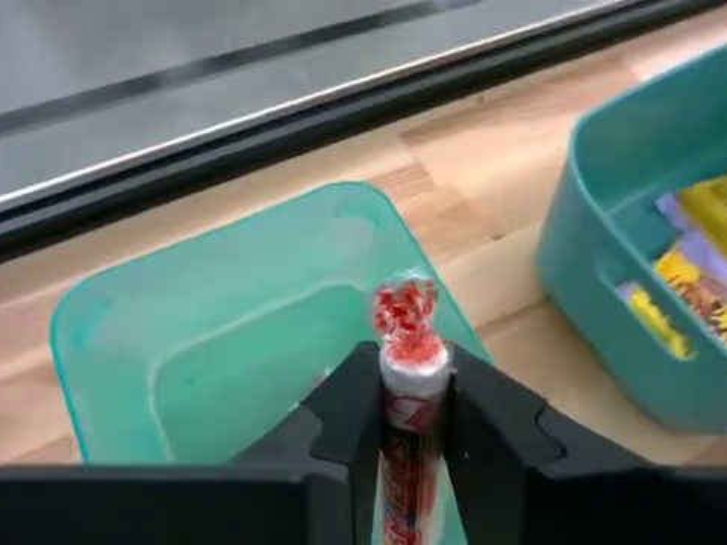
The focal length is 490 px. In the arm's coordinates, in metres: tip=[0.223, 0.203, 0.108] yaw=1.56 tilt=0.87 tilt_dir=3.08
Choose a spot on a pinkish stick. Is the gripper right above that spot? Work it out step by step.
Pinkish stick: pixel (405, 397)
Spot straight below the gripper: (410, 362)
Offset right in the image ≈ -0.004 m
Offset up in the image ≈ -0.014 m
Image right, in the arm's axes = (cos(yaw), sin(yaw)) = (cos(1.56), sin(1.56)) = (0.011, 1.000)
Image up, in the arm's axes = (-sin(yaw), cos(yaw)) = (-1.000, 0.011)
Move = offset right * image right + offset up * image up = -0.004 * (0.011, 1.000) + (-0.014) * (-1.000, 0.011) = (0.014, -0.004) m
Goal = tip + move = (0.223, 0.203) + (0.014, -0.004) = (0.237, 0.199) m
Length of the move = sqrt(0.014^2 + (-0.004)^2) = 0.015 m
Lined up (within 0.02 m)? 0.015 < 0.02, so yes
